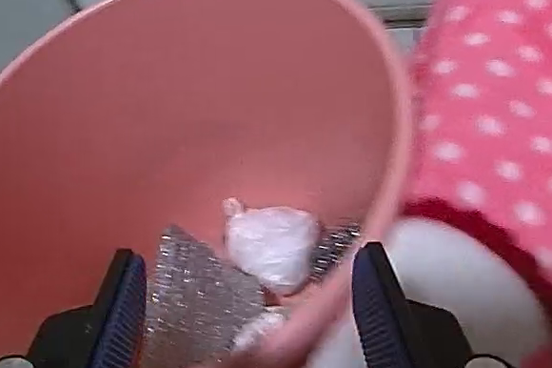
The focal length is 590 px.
Sweeping your eyes across from the right edge, would the bucket at column 170, row 110 be seen after or before the midpoint?
after
In top-left-origin pixel coordinates, is the y of the foil minus the y of the white wad positive or negative?
positive
